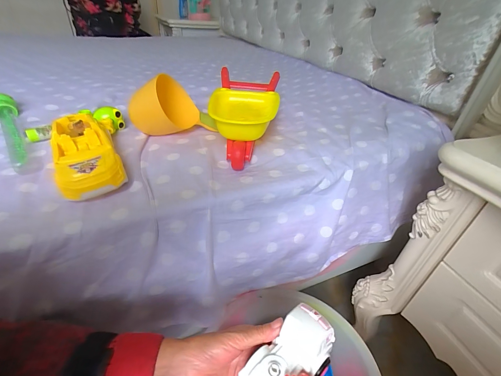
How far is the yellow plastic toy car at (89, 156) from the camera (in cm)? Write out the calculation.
Endpoints: (84, 112), (84, 200)
Real size ≈ 14.3 cm
Size in pixels = 200 - 112 = 88 px
Focal length ≈ 260 px
Depth = focal length × real size / size in pixels = 260 × 14.3 / 88 = 42.2 cm
